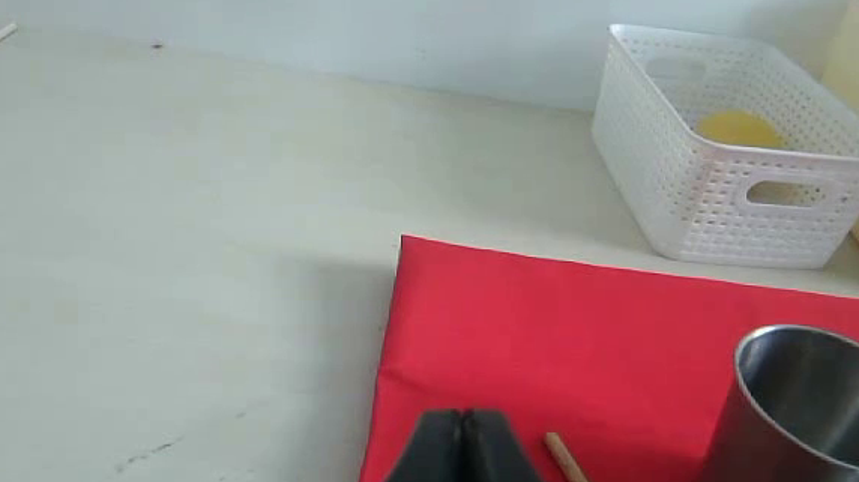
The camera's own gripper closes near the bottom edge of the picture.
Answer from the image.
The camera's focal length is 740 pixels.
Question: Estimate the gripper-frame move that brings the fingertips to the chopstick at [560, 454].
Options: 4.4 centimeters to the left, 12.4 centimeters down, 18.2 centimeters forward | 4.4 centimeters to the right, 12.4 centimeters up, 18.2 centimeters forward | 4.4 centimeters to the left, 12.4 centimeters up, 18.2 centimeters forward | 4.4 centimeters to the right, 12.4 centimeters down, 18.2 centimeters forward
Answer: 4.4 centimeters to the right, 12.4 centimeters down, 18.2 centimeters forward

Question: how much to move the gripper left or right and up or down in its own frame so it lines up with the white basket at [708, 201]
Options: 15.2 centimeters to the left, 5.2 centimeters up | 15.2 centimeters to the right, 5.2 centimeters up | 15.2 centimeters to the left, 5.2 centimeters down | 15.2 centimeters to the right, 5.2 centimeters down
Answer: 15.2 centimeters to the right, 5.2 centimeters down

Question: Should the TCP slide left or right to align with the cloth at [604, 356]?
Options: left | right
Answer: right

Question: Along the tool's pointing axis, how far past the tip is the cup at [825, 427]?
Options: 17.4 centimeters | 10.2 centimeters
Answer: 17.4 centimeters

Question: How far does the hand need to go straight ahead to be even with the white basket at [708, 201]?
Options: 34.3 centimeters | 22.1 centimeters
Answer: 34.3 centimeters

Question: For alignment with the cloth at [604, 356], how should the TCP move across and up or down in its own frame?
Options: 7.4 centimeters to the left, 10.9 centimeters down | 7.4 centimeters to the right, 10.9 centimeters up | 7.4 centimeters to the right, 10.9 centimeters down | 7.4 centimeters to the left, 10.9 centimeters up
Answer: 7.4 centimeters to the right, 10.9 centimeters down

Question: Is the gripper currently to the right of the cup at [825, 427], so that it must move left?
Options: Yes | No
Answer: No

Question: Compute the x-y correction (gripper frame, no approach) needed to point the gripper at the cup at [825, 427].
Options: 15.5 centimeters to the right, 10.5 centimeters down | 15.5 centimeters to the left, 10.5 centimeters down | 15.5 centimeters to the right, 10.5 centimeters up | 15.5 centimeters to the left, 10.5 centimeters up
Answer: 15.5 centimeters to the right, 10.5 centimeters down

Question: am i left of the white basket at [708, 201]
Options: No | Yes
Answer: Yes

